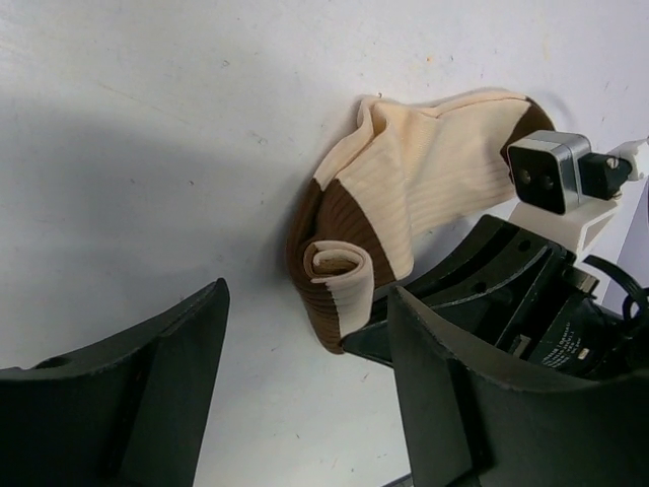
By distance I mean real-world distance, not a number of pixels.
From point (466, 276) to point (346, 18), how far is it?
151 millimetres

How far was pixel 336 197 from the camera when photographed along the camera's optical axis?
0.656 feet

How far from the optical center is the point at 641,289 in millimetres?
234

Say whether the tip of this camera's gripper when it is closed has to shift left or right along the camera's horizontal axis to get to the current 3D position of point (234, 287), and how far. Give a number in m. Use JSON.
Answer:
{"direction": "left", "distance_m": 0.035}

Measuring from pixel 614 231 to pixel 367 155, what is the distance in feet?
1.81

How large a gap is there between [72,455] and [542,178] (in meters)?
0.25

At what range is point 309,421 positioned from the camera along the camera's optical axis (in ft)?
0.81

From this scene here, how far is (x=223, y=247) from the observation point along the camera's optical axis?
0.18 metres

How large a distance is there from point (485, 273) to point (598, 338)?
9.0 cm

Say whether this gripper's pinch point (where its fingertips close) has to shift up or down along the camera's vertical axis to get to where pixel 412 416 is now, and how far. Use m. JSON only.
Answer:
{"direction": "down", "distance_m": 0.028}

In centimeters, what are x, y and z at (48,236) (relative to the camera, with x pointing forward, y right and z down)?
(13.3, -9.3, -0.3)

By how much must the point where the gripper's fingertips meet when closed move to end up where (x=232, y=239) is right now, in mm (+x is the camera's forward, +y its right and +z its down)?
(29, -35, -20)

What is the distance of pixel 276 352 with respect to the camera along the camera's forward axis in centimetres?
21.4

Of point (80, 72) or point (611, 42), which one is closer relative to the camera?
point (80, 72)

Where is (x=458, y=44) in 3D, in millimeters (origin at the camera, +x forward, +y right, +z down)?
(239, 83, -123)

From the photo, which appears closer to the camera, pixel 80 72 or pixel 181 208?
pixel 80 72

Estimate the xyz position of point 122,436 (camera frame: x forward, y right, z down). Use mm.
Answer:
(73, -37, 35)

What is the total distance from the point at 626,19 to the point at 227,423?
499mm

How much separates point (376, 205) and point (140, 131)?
0.388 ft

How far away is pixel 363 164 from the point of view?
0.649 feet

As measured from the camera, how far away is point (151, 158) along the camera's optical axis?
0.15 metres

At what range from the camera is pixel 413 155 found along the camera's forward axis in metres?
0.22

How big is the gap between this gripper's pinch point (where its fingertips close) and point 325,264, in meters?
0.04

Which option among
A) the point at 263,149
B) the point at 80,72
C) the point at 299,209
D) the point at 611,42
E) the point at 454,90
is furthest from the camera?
the point at 611,42

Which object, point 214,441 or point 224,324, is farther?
point 214,441

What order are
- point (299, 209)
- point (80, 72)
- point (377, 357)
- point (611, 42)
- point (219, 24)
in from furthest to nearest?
point (611, 42)
point (377, 357)
point (299, 209)
point (219, 24)
point (80, 72)

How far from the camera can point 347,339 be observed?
213 mm
